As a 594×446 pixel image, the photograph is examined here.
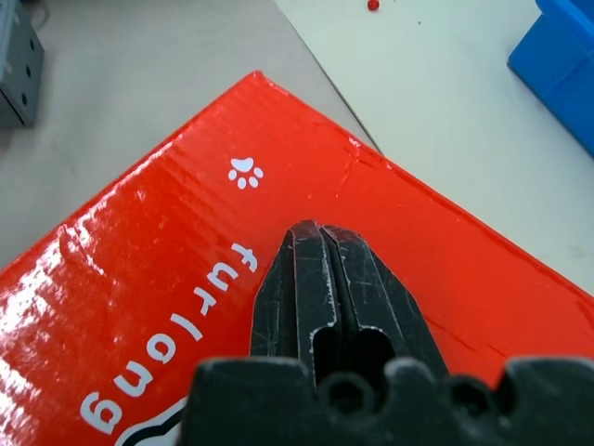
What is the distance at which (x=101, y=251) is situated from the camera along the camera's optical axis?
0.325ft

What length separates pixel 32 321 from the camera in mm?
89

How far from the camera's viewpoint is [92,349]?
88mm

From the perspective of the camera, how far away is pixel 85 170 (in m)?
0.18

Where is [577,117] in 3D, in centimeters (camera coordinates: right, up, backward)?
(19.8, 7.2, -25.5)

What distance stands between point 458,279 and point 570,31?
0.24m

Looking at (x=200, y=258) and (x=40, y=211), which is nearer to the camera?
(x=200, y=258)

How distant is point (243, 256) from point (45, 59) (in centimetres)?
18.1

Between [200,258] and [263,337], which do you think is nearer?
[263,337]

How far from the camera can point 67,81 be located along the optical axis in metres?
0.20

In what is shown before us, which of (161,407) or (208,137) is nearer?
(161,407)

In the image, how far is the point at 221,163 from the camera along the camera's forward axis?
4.70 inches

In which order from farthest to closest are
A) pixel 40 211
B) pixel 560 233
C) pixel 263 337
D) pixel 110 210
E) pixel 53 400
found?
pixel 560 233
pixel 40 211
pixel 110 210
pixel 53 400
pixel 263 337

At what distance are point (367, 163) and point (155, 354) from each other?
8.9 centimetres

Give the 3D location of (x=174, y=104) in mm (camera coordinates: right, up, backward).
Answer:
(-66, 64, -202)

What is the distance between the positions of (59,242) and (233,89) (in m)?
0.08

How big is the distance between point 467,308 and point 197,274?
7.8 cm

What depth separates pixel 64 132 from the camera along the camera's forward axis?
0.18 metres

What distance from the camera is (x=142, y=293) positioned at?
9.7cm

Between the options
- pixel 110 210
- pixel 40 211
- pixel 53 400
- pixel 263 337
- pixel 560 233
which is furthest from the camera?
pixel 560 233

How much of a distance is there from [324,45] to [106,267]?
0.21 metres

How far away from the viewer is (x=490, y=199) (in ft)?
0.71

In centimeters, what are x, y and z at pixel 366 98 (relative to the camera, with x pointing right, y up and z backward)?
(4.6, 7.7, -23.3)
